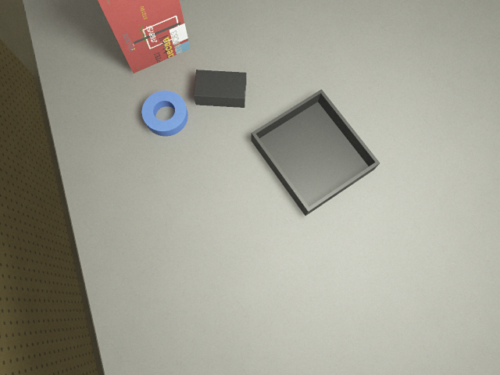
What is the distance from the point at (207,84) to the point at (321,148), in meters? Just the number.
0.19

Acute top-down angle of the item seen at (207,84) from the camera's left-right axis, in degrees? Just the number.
4

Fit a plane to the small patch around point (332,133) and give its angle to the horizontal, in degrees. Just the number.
0

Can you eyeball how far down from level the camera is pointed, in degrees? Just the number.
74

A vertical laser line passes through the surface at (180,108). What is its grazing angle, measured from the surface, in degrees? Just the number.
90

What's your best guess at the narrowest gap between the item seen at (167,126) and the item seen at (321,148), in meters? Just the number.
0.10

